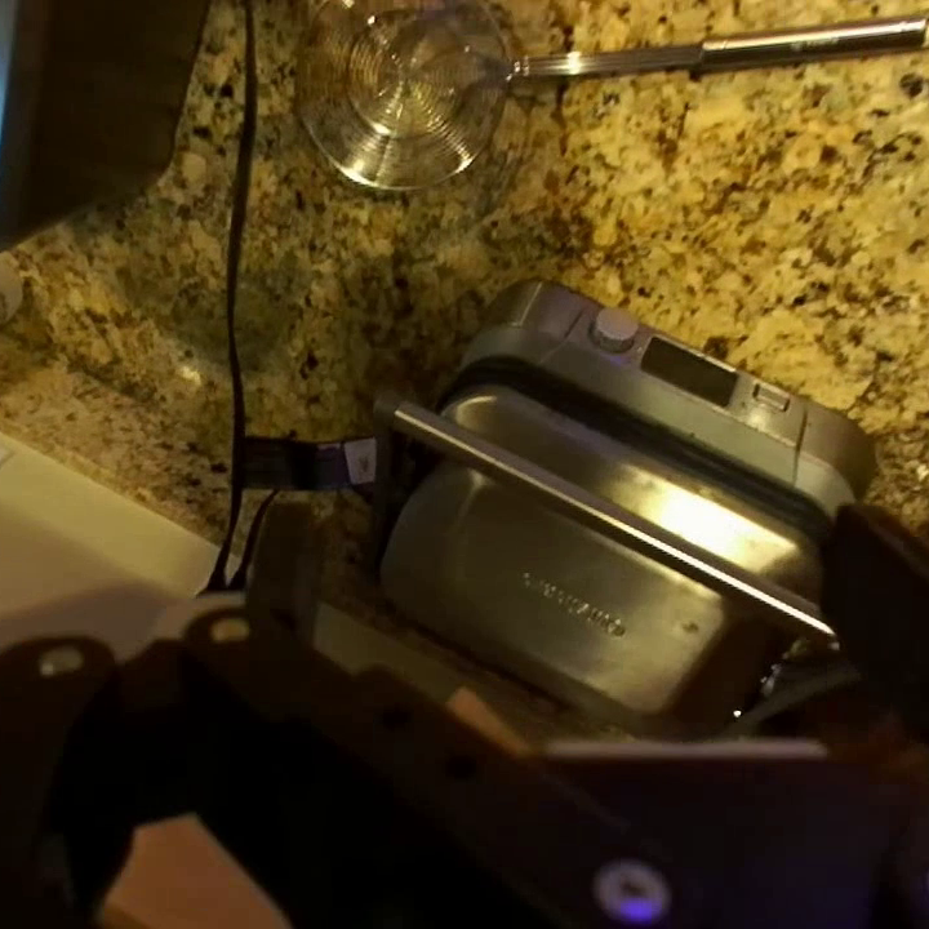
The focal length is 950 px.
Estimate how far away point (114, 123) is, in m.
0.673
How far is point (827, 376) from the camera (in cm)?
66.6
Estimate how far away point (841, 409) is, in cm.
67.4
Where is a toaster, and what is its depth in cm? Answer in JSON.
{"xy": [603, 533], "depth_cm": 58.0}
